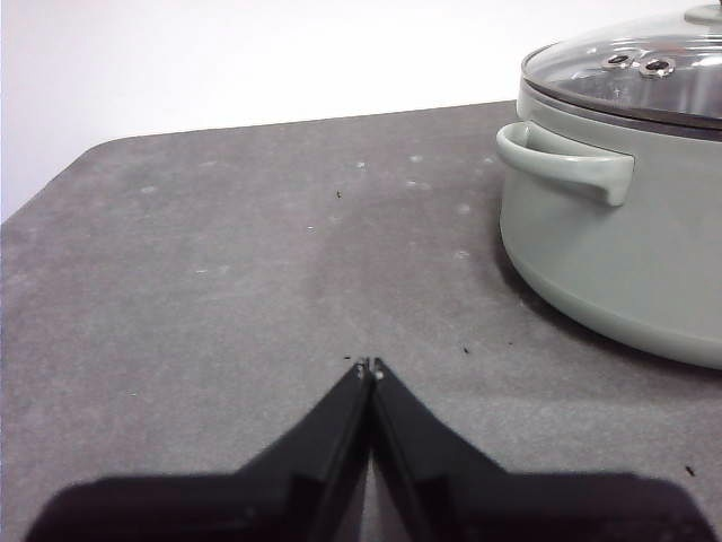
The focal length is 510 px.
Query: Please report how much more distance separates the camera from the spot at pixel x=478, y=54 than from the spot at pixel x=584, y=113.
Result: 487 millimetres
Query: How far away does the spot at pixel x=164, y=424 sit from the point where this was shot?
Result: 278 millimetres
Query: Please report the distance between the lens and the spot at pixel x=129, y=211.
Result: 518 millimetres
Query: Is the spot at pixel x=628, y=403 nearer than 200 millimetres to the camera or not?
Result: no
